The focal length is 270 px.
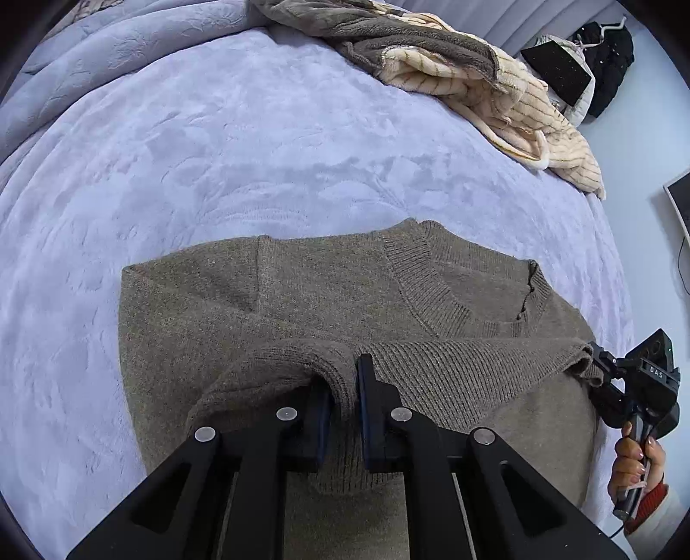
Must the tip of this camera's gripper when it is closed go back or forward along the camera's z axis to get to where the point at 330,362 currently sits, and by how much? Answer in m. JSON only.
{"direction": "back", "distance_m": 0.030}

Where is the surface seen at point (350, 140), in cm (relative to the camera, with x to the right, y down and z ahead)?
(0.4, -12.9, 20.1)

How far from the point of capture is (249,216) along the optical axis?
0.518ft

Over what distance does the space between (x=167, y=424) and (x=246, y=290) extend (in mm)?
87

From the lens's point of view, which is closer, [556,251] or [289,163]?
[289,163]

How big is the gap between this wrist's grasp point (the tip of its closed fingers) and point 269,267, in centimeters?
6.6

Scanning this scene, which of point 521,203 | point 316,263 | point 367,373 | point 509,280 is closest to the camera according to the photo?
point 367,373

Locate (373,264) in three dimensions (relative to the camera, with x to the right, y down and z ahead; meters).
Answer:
(0.017, -0.017, 0.167)

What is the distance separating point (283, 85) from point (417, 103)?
0.157m

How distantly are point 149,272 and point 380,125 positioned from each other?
0.227 meters

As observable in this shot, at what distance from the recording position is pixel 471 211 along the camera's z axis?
8.28 inches

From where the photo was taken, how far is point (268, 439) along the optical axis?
6.4 centimetres

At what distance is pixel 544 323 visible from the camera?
20.7 centimetres

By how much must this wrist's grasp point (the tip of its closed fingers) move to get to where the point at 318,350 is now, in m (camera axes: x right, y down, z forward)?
(-0.011, -0.011, -0.025)

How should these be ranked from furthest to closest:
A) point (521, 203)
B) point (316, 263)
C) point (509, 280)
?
point (521, 203) → point (509, 280) → point (316, 263)

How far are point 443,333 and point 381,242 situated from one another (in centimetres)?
7.3

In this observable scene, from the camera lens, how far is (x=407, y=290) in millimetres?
169

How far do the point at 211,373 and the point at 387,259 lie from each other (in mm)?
124

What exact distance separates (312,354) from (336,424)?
0.101 feet

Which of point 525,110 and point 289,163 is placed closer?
point 289,163

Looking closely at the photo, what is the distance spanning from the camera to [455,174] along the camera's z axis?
0.710 ft

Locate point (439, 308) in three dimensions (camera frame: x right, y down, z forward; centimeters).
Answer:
(6.3, 1.1, 17.2)

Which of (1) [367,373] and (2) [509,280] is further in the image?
(2) [509,280]

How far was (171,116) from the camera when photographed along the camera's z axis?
6.12 inches

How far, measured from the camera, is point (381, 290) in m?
0.164

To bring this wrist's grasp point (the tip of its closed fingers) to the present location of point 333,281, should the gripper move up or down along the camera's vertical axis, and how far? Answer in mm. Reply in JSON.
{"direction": "up", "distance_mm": 41}

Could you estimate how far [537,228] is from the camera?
0.245 meters
